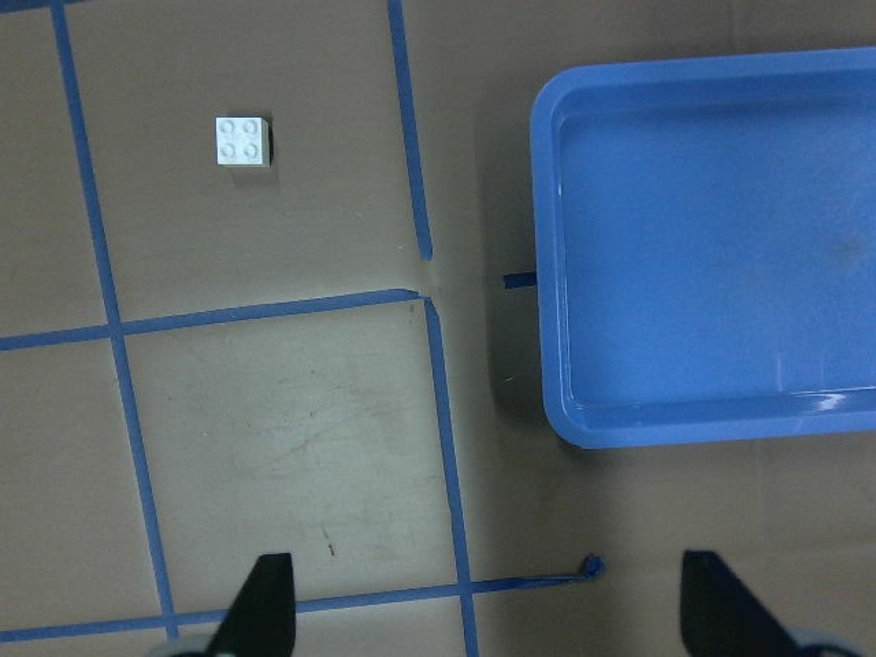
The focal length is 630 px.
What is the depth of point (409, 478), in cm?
49.7
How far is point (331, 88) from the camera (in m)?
0.460
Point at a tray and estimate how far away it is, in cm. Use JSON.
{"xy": [704, 185], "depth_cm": 46.4}
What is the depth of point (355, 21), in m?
0.454
